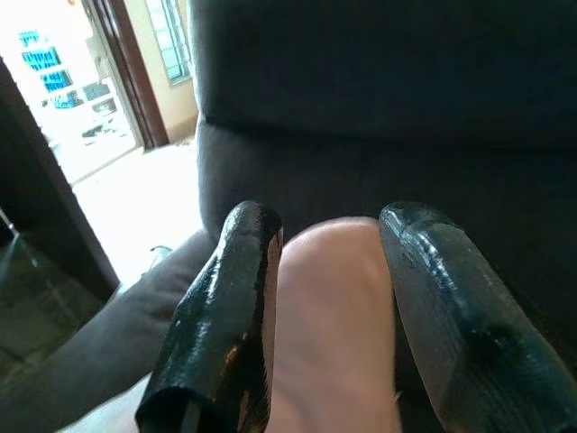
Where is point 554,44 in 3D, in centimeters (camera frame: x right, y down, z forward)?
(21.1, -13.3, 28.1)

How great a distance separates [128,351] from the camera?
1.398 ft

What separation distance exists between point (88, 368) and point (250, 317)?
444mm

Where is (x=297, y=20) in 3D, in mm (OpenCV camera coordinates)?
(12, -198, 366)

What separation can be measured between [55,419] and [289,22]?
465 mm

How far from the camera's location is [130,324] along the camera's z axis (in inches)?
18.19

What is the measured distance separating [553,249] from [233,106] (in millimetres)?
381

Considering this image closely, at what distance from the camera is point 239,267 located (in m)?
0.07

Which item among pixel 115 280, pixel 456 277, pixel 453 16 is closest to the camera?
pixel 456 277

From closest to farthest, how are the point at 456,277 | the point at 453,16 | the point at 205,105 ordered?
the point at 456,277 → the point at 453,16 → the point at 205,105

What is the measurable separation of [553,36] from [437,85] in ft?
0.29

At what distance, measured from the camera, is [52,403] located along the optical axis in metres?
0.38

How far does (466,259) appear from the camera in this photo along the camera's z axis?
0.208ft

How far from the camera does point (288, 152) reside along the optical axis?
0.44 meters

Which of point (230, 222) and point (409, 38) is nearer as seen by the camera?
point (230, 222)

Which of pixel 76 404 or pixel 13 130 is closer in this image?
pixel 76 404

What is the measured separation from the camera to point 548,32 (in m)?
0.28

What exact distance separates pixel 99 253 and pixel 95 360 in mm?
689

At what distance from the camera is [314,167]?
16.87 inches

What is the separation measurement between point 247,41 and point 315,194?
18.9cm

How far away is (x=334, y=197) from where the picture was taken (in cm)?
42.1

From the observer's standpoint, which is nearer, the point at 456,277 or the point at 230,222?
the point at 456,277

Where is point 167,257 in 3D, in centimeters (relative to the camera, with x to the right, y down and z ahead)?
(-18.7, 6.8, 57.0)
